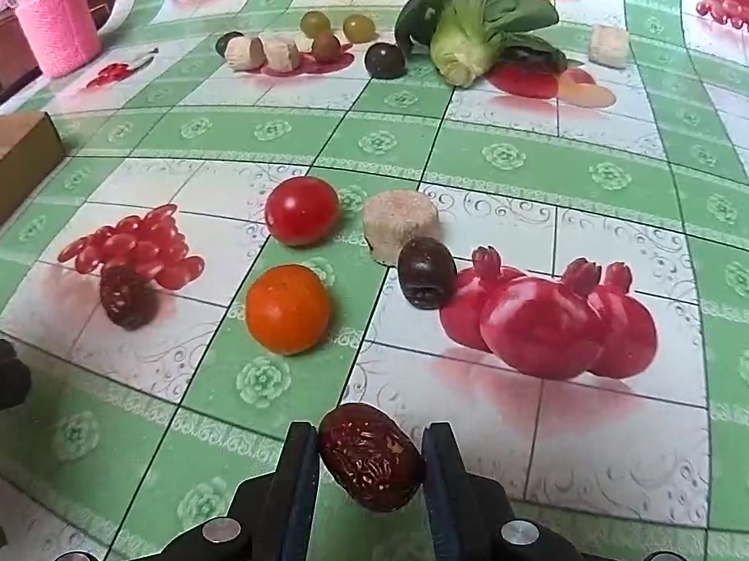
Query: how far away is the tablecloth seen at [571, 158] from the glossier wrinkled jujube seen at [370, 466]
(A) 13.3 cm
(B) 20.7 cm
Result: B
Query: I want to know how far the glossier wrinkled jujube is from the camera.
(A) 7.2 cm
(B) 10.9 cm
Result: B
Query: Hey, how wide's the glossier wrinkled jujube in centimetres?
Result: 2.0 cm
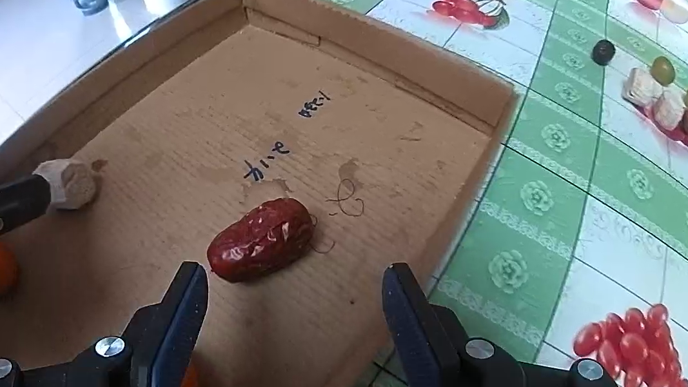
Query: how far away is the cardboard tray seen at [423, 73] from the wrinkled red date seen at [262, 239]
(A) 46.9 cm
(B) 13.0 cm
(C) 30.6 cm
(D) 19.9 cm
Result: B
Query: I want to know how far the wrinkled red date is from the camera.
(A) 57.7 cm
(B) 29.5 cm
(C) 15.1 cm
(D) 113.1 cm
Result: C
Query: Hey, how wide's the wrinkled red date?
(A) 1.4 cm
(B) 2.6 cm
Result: B
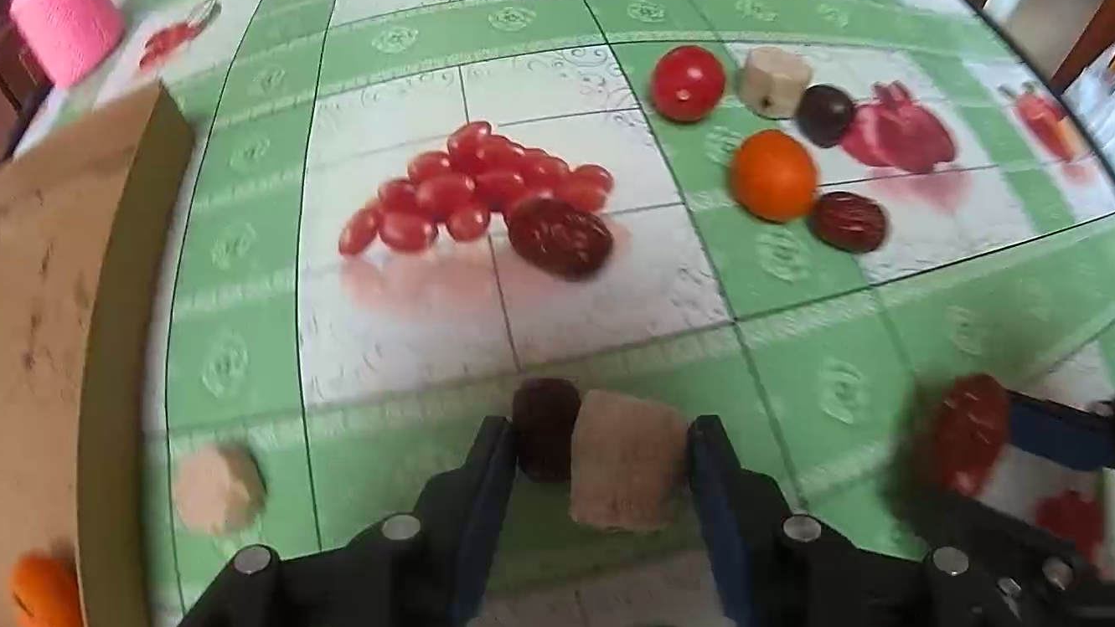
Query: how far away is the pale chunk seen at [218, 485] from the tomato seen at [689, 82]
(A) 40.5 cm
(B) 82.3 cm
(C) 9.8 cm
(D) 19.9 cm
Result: D
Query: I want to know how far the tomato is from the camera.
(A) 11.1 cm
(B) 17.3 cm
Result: B
